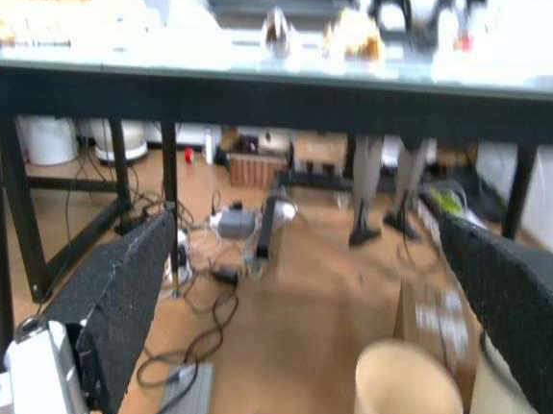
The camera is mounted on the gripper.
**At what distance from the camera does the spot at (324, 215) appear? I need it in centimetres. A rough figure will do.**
Estimated at 192 centimetres.

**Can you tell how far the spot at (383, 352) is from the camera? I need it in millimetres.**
That's 771 millimetres.

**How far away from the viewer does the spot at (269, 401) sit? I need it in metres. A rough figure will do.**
Estimated at 0.94 metres.

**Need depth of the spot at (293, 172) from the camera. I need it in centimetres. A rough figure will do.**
It's about 203 centimetres away.

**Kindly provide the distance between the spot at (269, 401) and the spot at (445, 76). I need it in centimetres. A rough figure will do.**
Estimated: 88 centimetres.

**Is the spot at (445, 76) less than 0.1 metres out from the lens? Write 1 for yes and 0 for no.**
0

